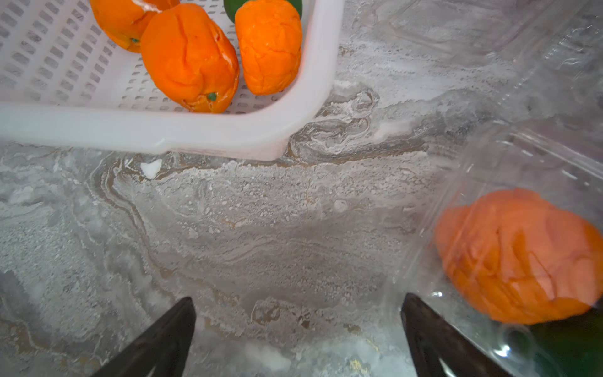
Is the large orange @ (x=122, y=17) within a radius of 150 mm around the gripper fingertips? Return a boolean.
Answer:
false
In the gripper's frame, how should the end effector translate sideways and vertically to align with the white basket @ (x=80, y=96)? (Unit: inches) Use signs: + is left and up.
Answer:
(8.2, 2.7)
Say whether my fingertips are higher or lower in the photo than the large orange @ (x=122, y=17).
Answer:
lower
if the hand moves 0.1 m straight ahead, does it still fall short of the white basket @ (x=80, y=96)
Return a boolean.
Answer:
true
